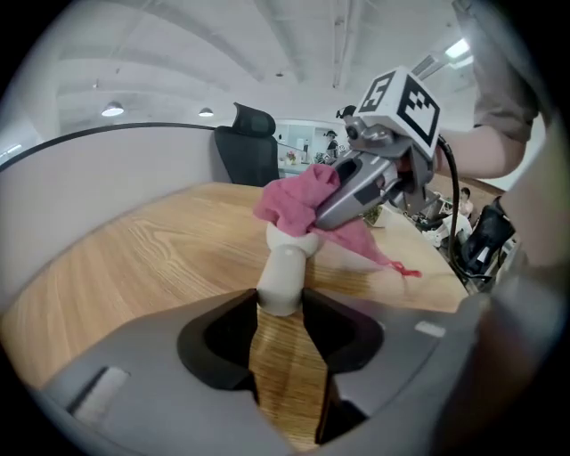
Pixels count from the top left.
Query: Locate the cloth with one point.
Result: [298, 202]
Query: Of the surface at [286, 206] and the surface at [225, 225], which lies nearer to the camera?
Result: the surface at [286, 206]
